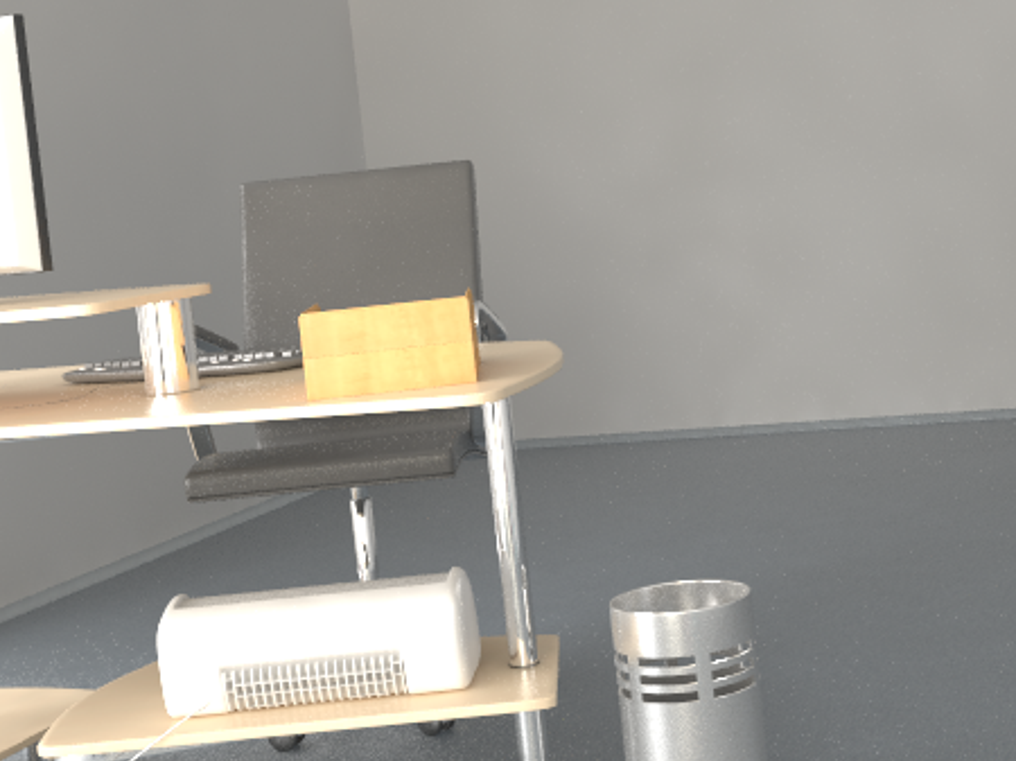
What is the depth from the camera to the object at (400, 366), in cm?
282.6
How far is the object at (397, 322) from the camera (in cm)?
282.4
